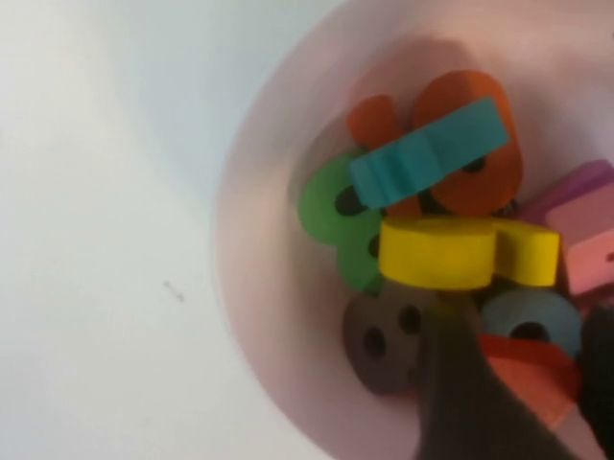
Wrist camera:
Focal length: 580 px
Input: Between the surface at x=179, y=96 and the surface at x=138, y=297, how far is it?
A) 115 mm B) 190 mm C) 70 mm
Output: C
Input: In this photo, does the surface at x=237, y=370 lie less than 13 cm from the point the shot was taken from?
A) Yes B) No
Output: B
